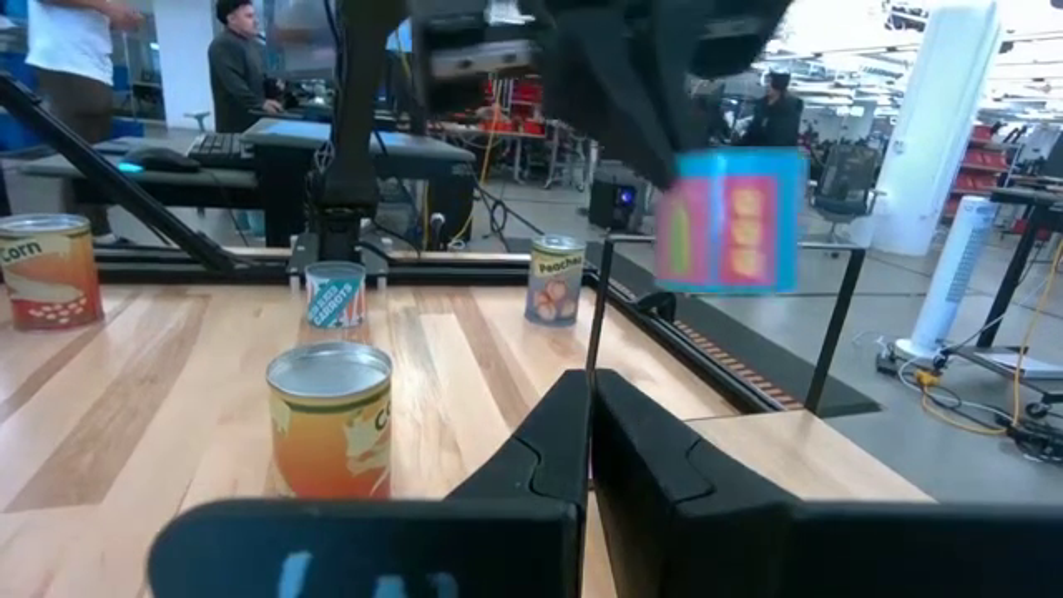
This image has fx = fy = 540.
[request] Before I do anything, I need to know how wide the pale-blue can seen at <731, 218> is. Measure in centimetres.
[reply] 5.6 centimetres.
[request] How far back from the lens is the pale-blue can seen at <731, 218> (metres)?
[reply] 0.212 metres.
